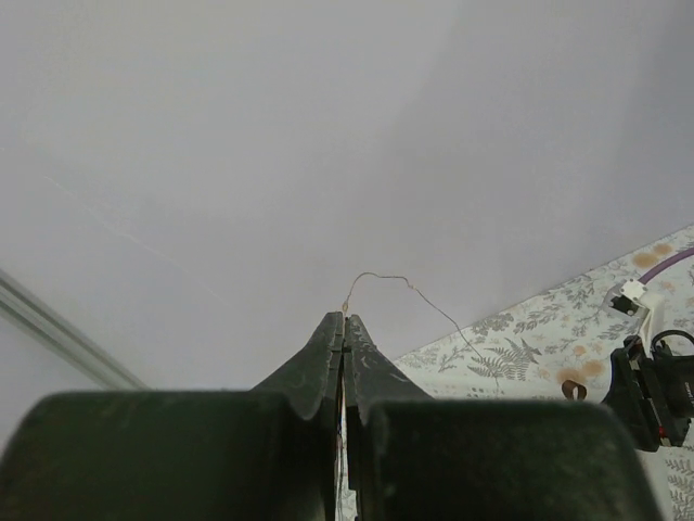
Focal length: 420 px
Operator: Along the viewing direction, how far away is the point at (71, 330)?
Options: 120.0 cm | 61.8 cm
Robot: 61.8 cm
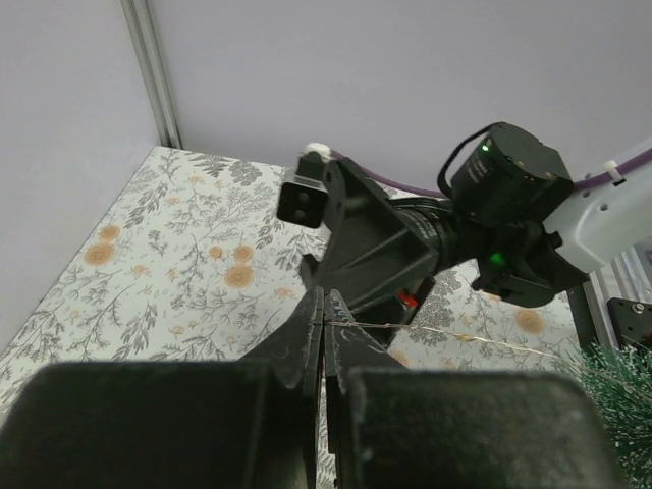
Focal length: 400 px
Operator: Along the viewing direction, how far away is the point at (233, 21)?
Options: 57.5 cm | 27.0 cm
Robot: 57.5 cm
